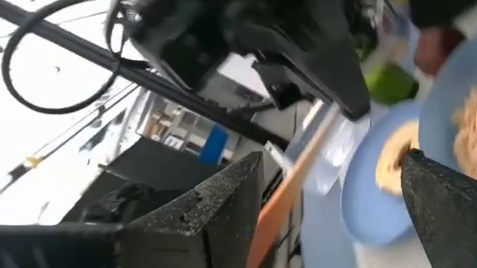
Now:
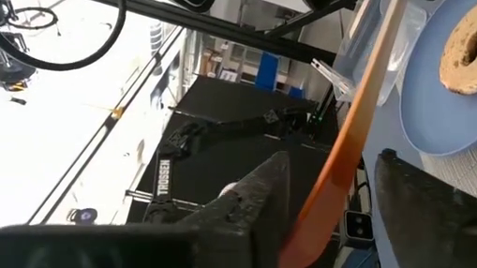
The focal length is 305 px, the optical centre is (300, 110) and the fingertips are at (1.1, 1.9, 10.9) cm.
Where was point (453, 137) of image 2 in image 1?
[381, 229]
